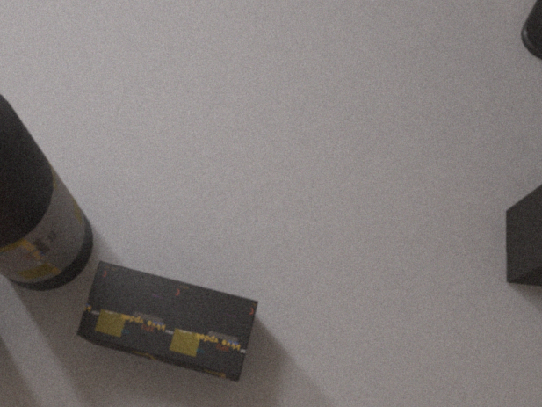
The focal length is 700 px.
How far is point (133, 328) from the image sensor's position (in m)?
0.532

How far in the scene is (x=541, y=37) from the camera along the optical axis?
2.310 ft

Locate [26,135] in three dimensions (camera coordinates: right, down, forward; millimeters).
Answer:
(-149, -41, 417)

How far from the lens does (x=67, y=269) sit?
1.899 feet

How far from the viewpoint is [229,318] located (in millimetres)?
540

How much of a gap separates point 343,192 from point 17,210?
32.0cm

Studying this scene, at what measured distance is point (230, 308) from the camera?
21.34 inches

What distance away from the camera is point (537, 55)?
2.310 ft

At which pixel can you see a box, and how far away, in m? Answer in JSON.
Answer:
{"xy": [168, 321], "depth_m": 0.536}

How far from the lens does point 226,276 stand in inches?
24.48

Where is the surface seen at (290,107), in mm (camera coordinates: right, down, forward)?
(19, -93, 675)

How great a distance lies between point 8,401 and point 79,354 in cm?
6.9

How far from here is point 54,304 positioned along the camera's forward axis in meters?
0.604

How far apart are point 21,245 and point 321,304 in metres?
0.269

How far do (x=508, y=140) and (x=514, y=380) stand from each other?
224 mm
